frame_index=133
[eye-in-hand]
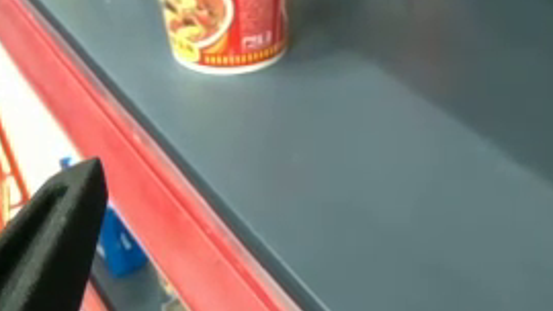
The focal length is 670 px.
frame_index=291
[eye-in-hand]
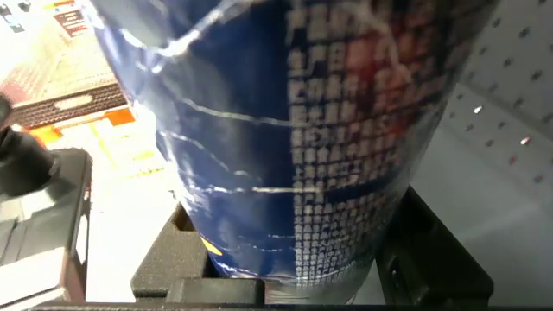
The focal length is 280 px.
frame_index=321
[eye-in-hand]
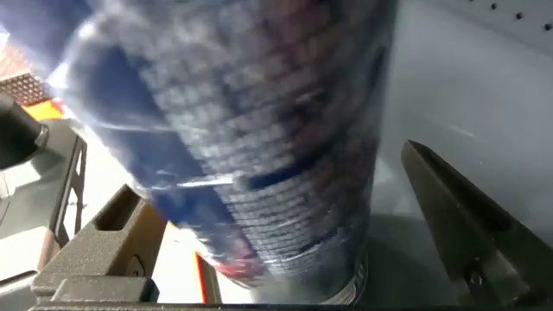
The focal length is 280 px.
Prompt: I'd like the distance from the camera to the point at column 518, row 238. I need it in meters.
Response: Approximately 0.074 metres.

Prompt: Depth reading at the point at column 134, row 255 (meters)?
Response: Approximately 0.077 metres.

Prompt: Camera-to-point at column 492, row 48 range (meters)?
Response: Approximately 0.262 metres.

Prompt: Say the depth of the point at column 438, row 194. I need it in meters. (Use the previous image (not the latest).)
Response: Approximately 0.280 metres.

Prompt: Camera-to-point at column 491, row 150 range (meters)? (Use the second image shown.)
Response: Approximately 0.279 metres.

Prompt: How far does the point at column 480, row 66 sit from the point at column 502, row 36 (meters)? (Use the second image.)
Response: Approximately 0.031 metres.

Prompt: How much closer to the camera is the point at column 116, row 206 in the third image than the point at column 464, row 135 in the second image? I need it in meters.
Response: 0.221 metres.

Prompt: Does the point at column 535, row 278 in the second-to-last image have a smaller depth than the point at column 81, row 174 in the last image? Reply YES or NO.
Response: YES.

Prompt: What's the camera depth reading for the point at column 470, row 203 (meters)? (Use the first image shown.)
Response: Approximately 0.302 metres.

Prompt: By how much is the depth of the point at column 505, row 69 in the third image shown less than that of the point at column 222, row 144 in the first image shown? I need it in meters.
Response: 0.099 metres.

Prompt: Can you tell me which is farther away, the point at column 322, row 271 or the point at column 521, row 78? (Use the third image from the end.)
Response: The point at column 521, row 78.

